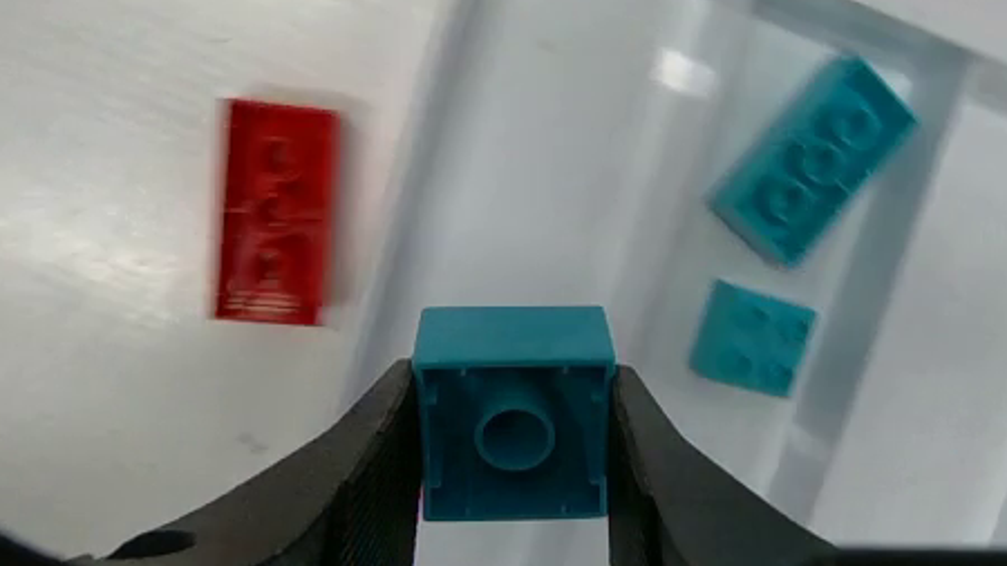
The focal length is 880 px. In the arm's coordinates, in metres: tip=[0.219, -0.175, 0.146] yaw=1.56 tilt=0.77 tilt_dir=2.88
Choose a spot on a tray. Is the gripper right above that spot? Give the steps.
Tray: at (439, 70)
Going straight down, the gripper lands at: (516, 380)
Gap right in the picture ~ 0.000 m
Gap up in the picture ~ 0.063 m
Picture right, in the arm's axes = (cos(yaw), sin(yaw)) = (cos(1.56), sin(1.56)) = (0.011, 1.000)
Picture up, in the arm's axes = (-sin(yaw), cos(yaw)) = (-1.000, 0.011)
Move = gap right * picture right + gap up * picture up = 0.000 * (0.011, 1.000) + 0.063 * (-1.000, 0.011) = (-0.063, 0.001) m
Goal = tip + move = (0.219, -0.175) + (-0.063, 0.001) = (0.156, -0.174) m
Length of the move = sqrt((-0.063)**2 + 0.001**2) = 0.063 m
Lined up (within 0.02 m)? 0.063 >= 0.02, so no
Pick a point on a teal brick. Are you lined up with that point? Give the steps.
Teal brick: at (513, 446)
Going straight down, the gripper lands at: (516, 380)
Gap right in the picture ~ -0.003 m
Gap up in the picture ~ -0.009 m
Picture right, in the arm's axes = (cos(yaw), sin(yaw)) = (cos(1.56), sin(1.56)) = (0.011, 1.000)
Picture up, in the arm's axes = (-sin(yaw), cos(yaw)) = (-1.000, 0.011)
Move = gap right * picture right + gap up * picture up = -0.003 * (0.011, 1.000) + (-0.009) * (-1.000, 0.011) = (0.009, -0.003) m
Goal = tip + move = (0.219, -0.175) + (0.009, -0.003) = (0.228, -0.178) m
Length of the move = sqrt(0.009**2 + (-0.003)**2) = 0.009 m
Lined up (within 0.02 m)? 0.009 < 0.02, so yes
